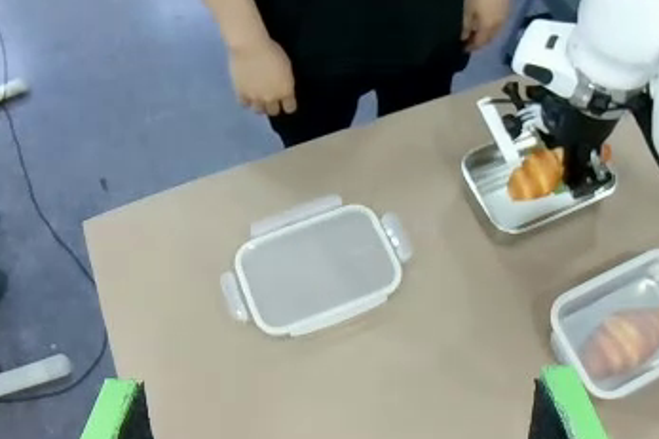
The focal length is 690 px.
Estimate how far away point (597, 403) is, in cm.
74.5
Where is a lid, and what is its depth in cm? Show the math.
Position in the image: (318, 272)
Opposite edges: (233, 299), (397, 235)
Size in the image = sqrt((397 - 233)^2 + (299 - 235)^2) = 176 px
Physical size: about 21.6 cm
Depth = focal length * physical size / size in the image = 690 * 21.6 / 176 = 84.7 cm
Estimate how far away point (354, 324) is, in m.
0.803
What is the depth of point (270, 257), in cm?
84.3
